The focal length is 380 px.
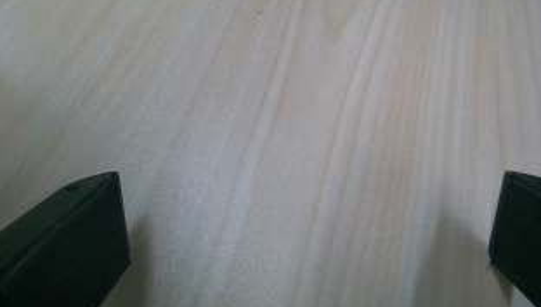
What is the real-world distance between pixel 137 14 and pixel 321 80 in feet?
0.238

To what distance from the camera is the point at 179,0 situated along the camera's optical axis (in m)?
0.143

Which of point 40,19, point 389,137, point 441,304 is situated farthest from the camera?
point 40,19

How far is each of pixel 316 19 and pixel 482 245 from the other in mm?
93

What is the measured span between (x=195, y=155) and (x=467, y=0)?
0.120 meters

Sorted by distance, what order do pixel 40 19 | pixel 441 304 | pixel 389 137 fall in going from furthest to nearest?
pixel 40 19 > pixel 389 137 > pixel 441 304

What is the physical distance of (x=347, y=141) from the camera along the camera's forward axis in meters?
0.116

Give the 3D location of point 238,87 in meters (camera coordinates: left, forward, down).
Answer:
(0.011, 0.125, -0.022)

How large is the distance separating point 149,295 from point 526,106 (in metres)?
0.129

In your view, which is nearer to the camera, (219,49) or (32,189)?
(32,189)

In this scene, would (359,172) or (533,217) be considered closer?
(533,217)

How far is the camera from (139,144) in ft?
0.373

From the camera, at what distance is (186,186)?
4.25 inches

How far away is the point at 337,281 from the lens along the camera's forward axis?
9.6 centimetres

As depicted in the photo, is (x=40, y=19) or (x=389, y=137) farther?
(x=40, y=19)

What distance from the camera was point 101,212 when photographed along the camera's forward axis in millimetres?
74

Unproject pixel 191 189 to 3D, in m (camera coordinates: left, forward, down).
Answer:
(0.023, 0.107, 0.010)

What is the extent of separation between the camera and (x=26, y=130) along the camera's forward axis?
0.115 metres

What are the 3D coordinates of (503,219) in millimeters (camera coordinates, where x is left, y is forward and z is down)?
(-51, 82, 15)

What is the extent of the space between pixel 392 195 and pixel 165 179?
66mm

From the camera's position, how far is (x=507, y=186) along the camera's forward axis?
7.9 cm

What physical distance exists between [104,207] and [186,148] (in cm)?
4.1

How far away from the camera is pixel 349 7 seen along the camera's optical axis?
14.3 cm
